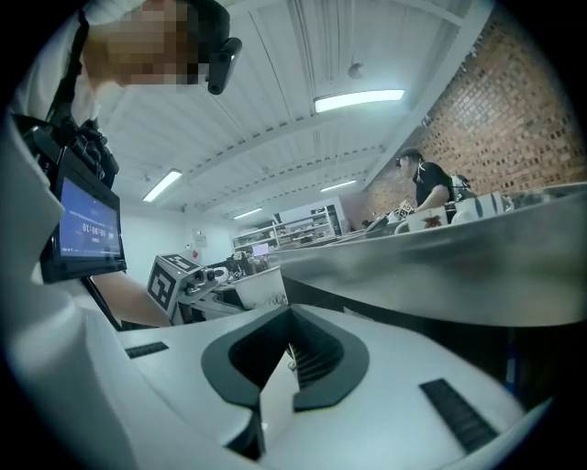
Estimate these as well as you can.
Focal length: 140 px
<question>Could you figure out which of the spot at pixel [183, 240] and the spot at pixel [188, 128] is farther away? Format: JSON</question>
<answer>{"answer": "spot at pixel [183, 240]"}</answer>
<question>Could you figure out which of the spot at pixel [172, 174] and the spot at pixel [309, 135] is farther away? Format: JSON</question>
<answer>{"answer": "spot at pixel [309, 135]"}</answer>
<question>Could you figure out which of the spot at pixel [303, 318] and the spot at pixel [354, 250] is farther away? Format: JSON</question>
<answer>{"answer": "spot at pixel [354, 250]"}</answer>
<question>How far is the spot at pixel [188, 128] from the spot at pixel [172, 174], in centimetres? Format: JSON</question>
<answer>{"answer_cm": 71}</answer>
